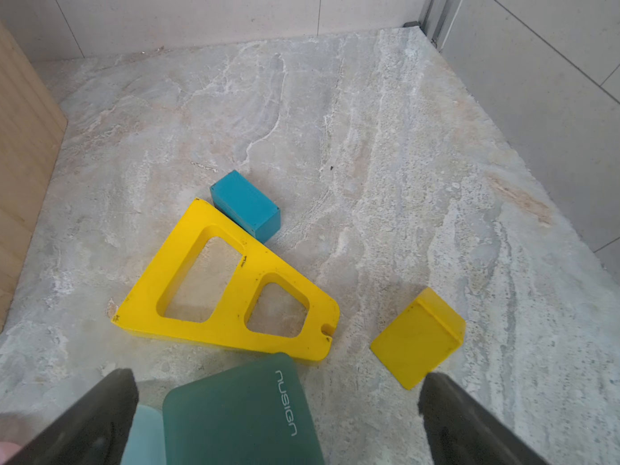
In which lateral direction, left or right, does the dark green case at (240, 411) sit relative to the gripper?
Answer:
left
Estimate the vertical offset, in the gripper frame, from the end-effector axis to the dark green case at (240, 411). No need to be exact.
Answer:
down 6cm
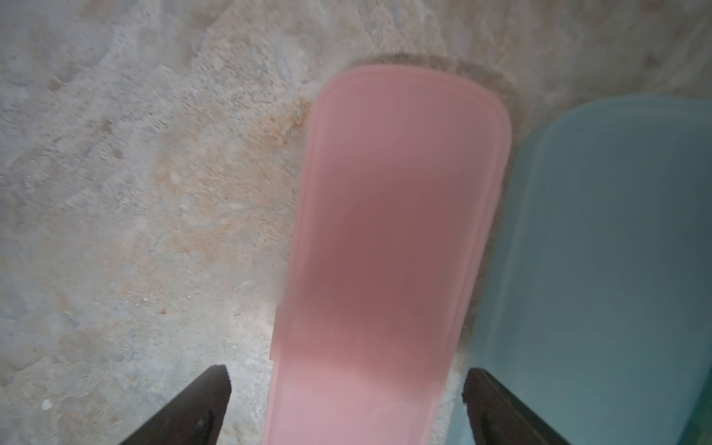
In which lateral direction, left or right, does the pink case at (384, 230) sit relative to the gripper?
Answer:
right
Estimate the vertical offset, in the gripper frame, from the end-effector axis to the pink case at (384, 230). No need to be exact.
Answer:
up 4cm
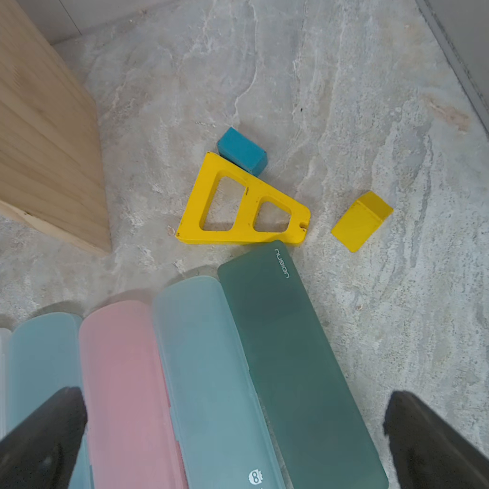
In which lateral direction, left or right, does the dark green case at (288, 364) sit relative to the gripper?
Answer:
right
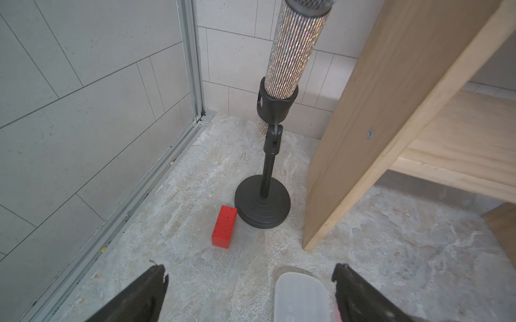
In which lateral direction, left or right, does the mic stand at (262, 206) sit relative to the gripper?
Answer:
right
